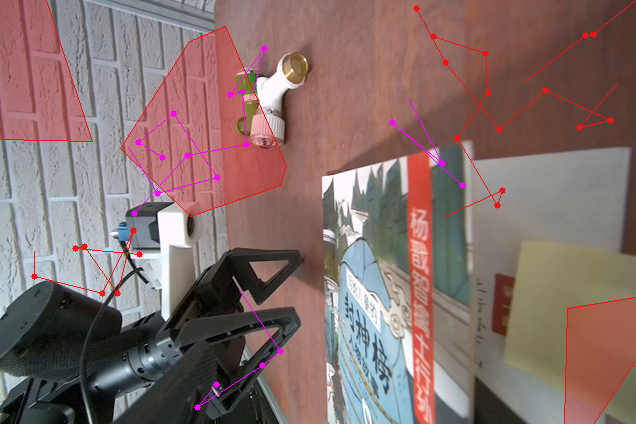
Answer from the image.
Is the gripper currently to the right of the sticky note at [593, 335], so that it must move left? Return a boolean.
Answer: False
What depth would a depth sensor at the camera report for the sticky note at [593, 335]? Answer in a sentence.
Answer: The depth is 8.6 centimeters.
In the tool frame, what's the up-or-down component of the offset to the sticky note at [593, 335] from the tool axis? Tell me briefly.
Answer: 1.5 centimeters up in the tool frame.
